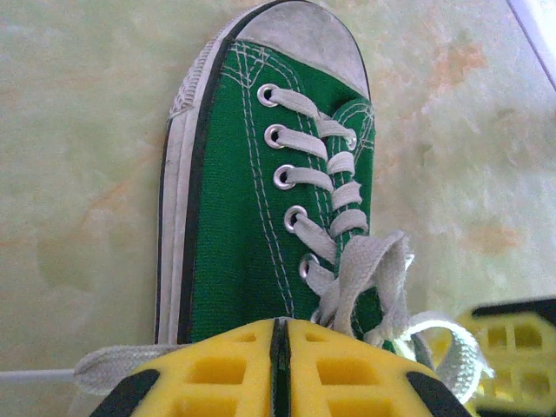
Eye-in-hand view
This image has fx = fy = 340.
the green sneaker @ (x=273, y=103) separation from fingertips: 3.0 inches
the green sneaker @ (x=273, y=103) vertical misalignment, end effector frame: 1.7 inches up
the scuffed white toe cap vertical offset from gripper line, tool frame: 2.7 inches up
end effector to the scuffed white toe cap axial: 3.8 inches
